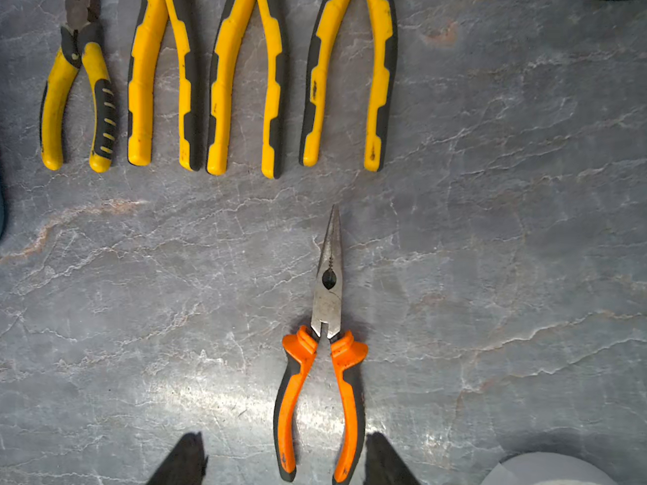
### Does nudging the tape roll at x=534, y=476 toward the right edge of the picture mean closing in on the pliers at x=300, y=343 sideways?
no

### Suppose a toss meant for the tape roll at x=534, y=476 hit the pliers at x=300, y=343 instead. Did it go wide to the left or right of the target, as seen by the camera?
left

